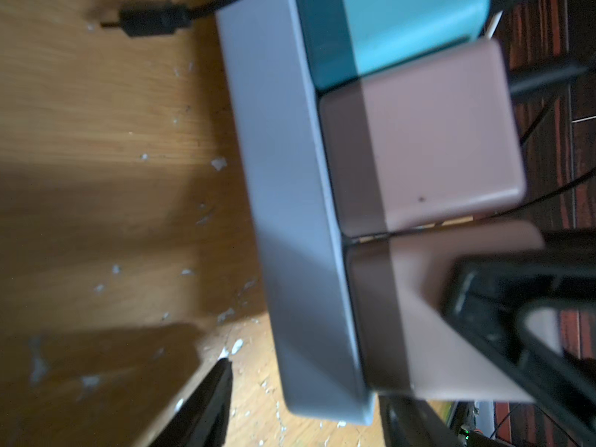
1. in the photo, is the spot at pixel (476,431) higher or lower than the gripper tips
In the photo, the spot at pixel (476,431) appears lower than the gripper tips.
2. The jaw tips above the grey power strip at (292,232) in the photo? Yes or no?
No.
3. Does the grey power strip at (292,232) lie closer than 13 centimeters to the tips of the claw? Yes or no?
Yes.
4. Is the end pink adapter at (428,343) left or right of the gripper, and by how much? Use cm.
About 3 centimeters right, I think.
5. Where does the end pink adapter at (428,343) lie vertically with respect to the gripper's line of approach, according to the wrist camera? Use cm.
You need 3 centimeters up.
